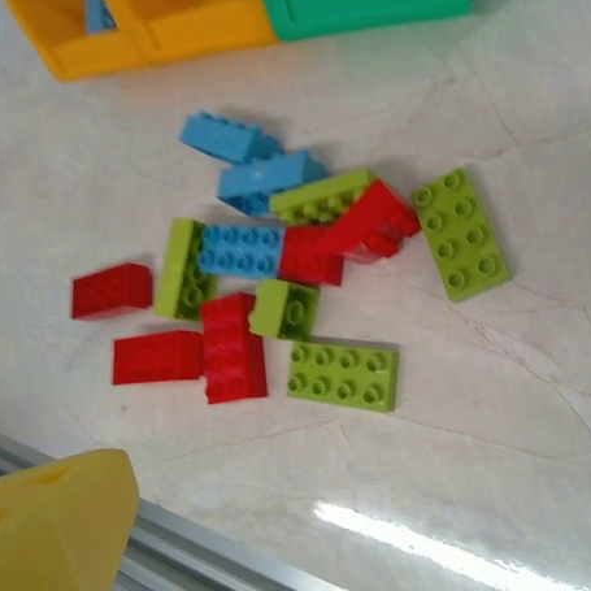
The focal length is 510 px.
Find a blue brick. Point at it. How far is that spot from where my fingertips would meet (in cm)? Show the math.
Where the fingertips would meet: at (372, 473), depth: about 9.3 cm
Blue brick: at (235, 250), depth: about 31.4 cm
Forward = object depth - fingertip depth = 31.4 - 9.3 = 22.1 cm
Right of the fingertips: about -8.0 cm
Down from the fingertips: about -5.4 cm
Total distance = sqrt(forward^2 + right^2 + down^2) = sqrt(22.1^2 + (-8.0)^2 + (-5.4)^2) = 24.1 cm
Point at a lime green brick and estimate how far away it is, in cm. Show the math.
Position in the image: (472, 266)
Opposite edges: (435, 181), (483, 291)
Size in the image = sqrt((483 - 435)^2 + (291 - 181)^2) = 120 px
Physical size: about 6.3 cm
Depth = focal length * physical size / size in the image = 510 * 6.3 / 120 = 26.8 cm
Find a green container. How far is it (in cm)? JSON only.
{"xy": [311, 0], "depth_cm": 28.5}
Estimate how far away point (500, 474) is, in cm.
23.7
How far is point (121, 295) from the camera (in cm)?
35.8
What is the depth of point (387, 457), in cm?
26.5
